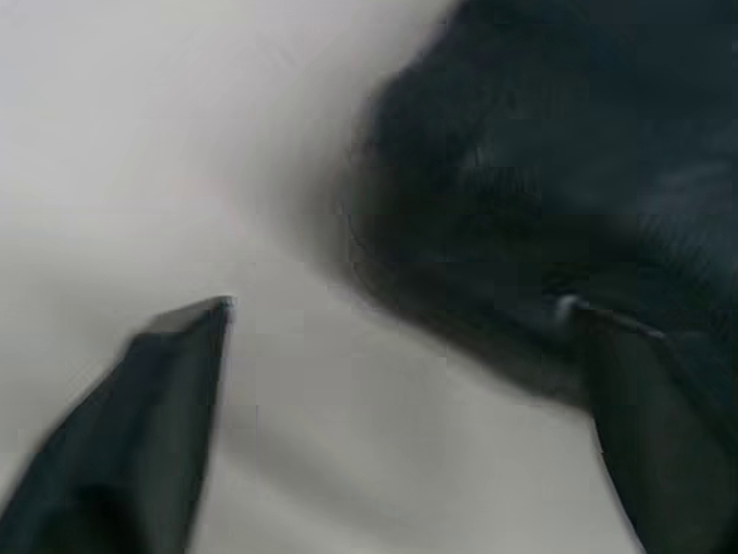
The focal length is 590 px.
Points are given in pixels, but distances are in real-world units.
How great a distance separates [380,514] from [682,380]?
79mm

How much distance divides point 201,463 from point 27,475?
24 millimetres

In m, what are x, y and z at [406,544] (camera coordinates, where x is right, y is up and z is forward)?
(0.008, -0.058, 0.127)

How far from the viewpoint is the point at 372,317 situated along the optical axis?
157 mm

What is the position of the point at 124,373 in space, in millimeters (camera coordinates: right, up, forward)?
(-29, -12, 70)

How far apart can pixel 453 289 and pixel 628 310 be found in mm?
43

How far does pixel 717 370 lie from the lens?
0.070 meters

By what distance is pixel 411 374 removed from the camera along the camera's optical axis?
0.494 ft

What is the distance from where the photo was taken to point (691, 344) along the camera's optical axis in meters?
0.075

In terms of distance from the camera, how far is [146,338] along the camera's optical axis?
7.6 centimetres

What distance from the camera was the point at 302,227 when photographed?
168 mm

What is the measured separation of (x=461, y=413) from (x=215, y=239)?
0.081m

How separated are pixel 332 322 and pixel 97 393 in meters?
0.089

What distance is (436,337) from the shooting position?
158mm

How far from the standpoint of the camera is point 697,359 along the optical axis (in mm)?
72

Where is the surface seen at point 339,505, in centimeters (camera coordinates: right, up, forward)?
(-0.6, -5.0, 12.8)

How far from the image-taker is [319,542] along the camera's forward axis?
122mm

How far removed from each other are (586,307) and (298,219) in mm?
93
